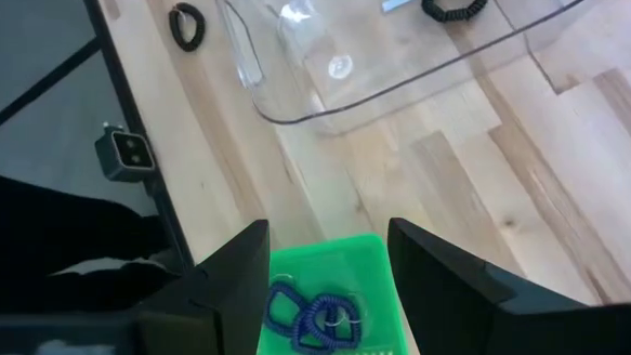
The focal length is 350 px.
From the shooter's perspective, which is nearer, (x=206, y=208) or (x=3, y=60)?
(x=206, y=208)

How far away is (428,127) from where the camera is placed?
12.17 inches

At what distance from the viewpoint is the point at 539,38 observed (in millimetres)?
290

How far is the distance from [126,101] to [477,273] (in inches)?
17.15

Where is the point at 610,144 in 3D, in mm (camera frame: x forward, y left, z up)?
(270, -221, 25)

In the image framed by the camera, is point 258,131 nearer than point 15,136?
Yes

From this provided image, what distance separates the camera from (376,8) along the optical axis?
33.1cm

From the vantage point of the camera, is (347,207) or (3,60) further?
(3,60)

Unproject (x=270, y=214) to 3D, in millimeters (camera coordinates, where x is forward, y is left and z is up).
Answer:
(344, 45, -36)

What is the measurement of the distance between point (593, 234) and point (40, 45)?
7.327 ft

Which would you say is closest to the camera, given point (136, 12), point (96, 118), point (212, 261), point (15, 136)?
point (212, 261)

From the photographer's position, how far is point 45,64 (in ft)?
5.480

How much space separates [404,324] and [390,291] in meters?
0.057

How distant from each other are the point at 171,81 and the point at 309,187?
0.203m

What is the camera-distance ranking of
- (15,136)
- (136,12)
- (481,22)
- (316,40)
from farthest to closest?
(15,136) → (136,12) → (316,40) → (481,22)

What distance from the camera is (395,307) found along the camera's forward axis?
259mm

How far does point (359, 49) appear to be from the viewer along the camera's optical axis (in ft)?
1.089

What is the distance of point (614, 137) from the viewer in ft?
0.885

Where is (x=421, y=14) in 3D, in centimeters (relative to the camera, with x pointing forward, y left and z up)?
(31.8, -9.4, 14.5)

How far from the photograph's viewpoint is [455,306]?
71mm

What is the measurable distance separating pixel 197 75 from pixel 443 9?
0.830 ft

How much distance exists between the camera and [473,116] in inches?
11.78

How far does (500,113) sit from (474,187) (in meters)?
0.065
